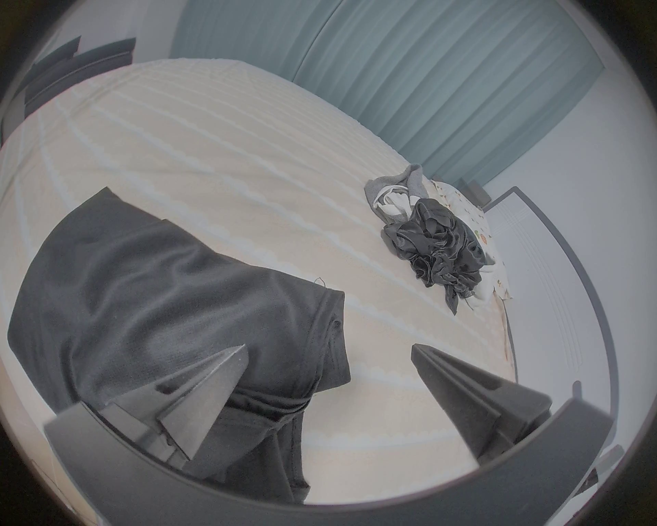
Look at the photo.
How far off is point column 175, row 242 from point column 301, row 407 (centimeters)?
18.0 centimeters.

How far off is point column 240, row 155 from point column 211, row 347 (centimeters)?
26.9 centimeters.

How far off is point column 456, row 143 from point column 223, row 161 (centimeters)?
157.5 centimeters.

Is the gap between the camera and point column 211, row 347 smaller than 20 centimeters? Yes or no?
Yes.

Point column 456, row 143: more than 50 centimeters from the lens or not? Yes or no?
Yes.

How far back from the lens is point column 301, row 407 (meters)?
0.125 meters.

